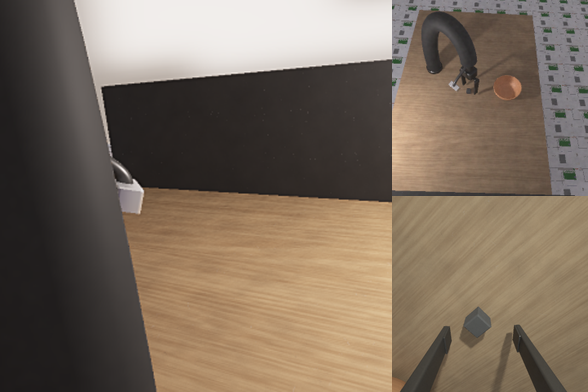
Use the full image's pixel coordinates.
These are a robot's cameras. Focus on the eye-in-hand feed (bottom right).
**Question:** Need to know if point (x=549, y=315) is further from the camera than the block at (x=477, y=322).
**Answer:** yes

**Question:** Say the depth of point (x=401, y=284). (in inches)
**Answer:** Estimated at 5.0in.

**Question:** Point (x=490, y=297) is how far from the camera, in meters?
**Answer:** That's 0.140m.

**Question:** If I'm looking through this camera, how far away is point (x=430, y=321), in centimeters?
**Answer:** The camera is 14.5cm from point (x=430, y=321).

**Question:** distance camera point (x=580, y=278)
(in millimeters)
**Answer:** It's 140mm away.

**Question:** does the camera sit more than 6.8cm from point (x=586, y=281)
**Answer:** yes

